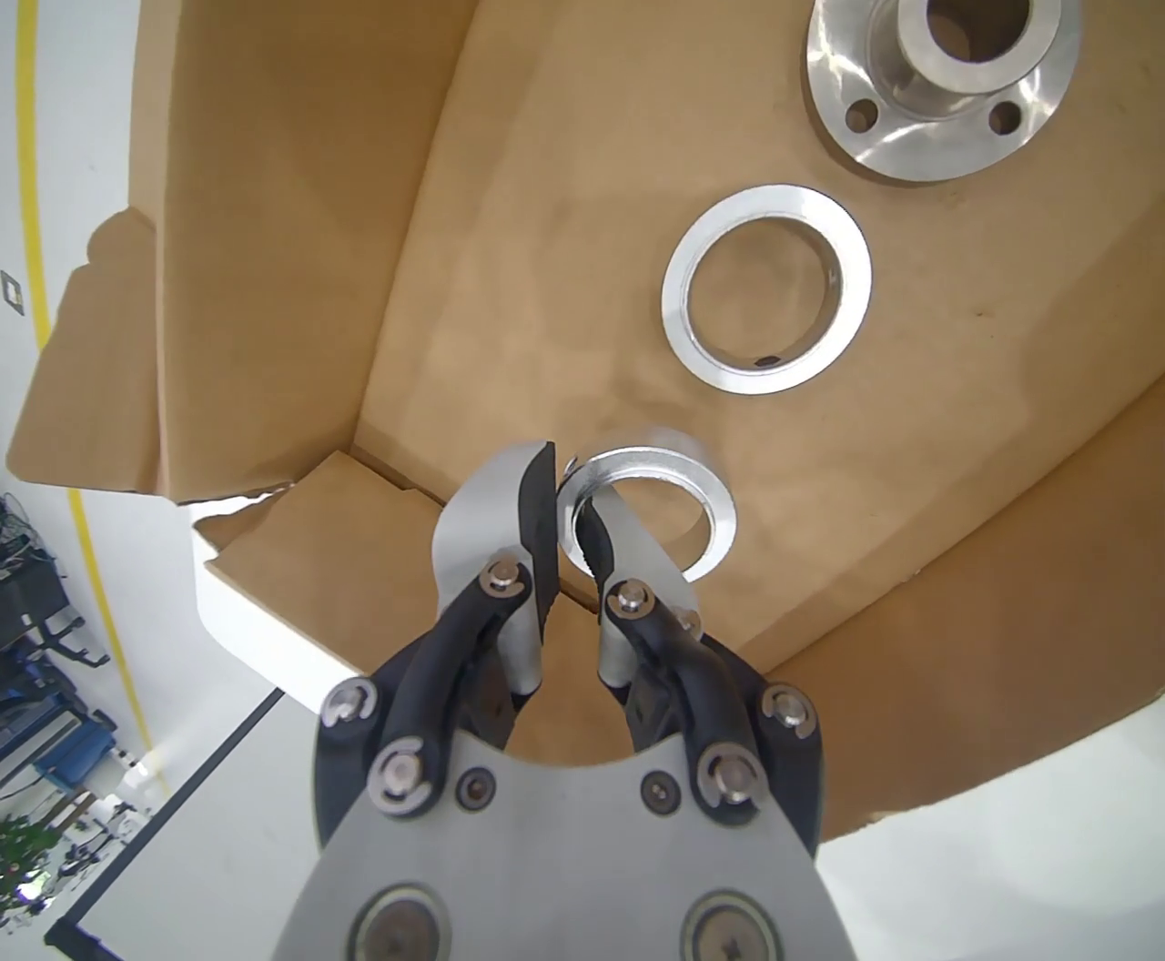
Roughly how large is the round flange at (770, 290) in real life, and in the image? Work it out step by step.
True size ≈ 4.9 cm
Edges: (676, 249), (857, 329)
Size in pixels = √((857 - 676)² + (329 - 249)²) = 198 px
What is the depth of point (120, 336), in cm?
18.2
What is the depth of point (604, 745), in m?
0.15
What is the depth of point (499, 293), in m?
0.14
